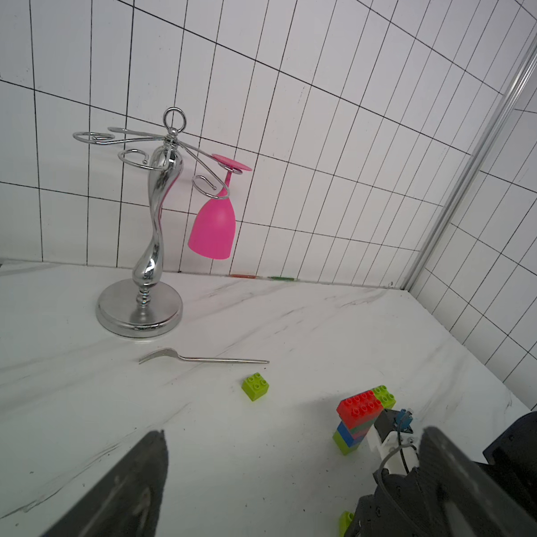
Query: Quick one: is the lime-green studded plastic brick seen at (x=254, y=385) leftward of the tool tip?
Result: yes
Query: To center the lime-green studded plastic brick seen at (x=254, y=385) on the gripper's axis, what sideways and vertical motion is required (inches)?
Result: left: 2.0; down: 11.4
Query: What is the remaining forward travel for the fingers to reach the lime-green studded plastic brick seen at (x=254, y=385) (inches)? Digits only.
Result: 11.6
